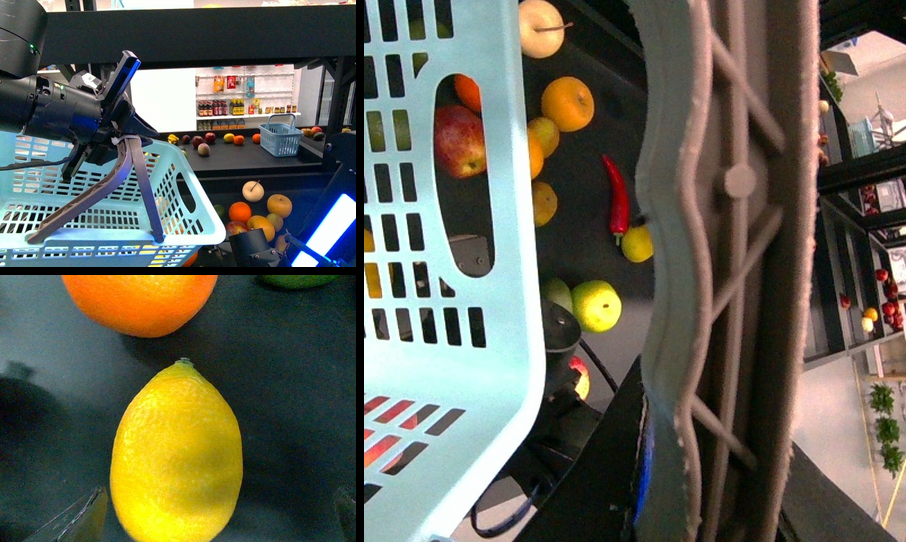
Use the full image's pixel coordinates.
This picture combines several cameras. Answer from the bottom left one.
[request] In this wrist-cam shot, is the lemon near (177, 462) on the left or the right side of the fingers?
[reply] Left, that's it.
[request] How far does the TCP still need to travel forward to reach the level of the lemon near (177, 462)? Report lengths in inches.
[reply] About 0.4 inches, forward only.
